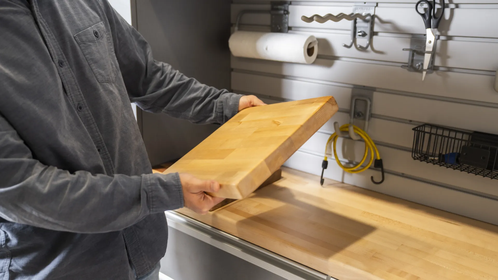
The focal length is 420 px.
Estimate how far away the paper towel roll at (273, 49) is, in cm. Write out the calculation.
Opposite edges: (228, 42), (317, 50)
Actual size ≈ 31.9 cm
Size in pixels = √((317 − 228)² + (50 − 42)²) = 89 px
Distance = focal length × actual size ÷ size in pixels = 420 × 31.9 ÷ 89 = 150.5 cm
